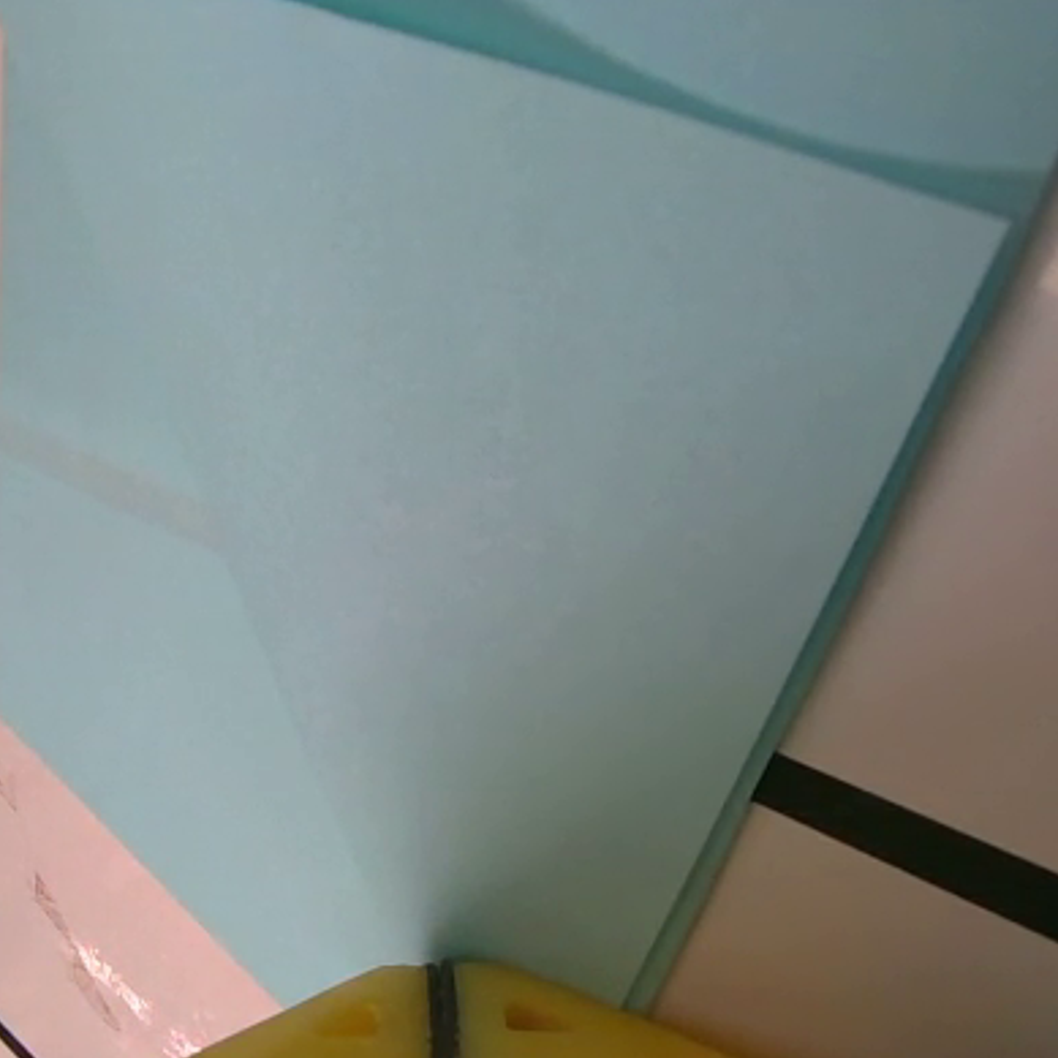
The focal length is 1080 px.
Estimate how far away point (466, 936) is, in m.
0.093
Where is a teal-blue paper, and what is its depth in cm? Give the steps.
Position in the image: (461, 398)
Endpoints: (557, 975), (559, 70)
Size in the image = √((559 − 557)² + (975 − 70)²) = 905 px
Real size ≈ 6.6 cm
Distance = focal length × real size / size in the image = 1080 × 6.6 / 905 = 7.9 cm
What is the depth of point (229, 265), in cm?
9.1
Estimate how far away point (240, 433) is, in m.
0.096
